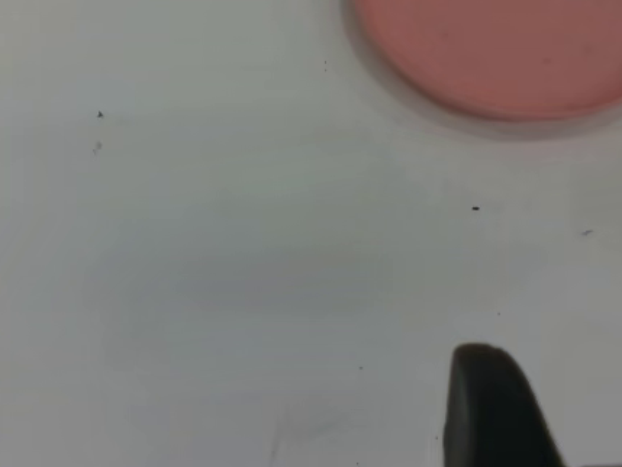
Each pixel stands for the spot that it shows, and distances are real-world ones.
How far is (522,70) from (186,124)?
0.193 meters

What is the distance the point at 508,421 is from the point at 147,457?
1.120 feet

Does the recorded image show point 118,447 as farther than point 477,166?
No

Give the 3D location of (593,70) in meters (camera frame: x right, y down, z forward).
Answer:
(0.159, -0.093, 0.510)

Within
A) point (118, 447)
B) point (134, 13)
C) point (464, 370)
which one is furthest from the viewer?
point (134, 13)

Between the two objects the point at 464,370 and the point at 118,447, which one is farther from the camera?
the point at 118,447

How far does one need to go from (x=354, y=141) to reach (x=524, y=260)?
0.111 m

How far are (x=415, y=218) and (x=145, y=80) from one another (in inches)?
6.84

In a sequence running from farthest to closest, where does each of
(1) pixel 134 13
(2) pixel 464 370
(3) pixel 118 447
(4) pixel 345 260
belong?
(1) pixel 134 13, (4) pixel 345 260, (3) pixel 118 447, (2) pixel 464 370

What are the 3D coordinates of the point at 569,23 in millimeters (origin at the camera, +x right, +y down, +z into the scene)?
(150, -122, 524)

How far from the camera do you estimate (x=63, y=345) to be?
0.440 m

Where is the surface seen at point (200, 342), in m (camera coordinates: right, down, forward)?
(-0.055, 0.055, 0.443)

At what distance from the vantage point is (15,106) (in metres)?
0.497

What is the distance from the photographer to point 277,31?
523 mm

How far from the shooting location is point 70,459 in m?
0.417

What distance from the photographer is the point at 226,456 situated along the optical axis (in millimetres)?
420

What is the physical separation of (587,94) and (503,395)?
16.74 inches

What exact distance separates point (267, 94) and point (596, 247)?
0.196 metres

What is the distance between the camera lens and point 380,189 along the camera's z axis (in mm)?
481

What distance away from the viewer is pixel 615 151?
1.619ft

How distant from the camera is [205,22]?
0.524 m

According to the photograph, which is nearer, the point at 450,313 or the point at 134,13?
the point at 450,313

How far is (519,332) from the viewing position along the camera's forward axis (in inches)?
17.70
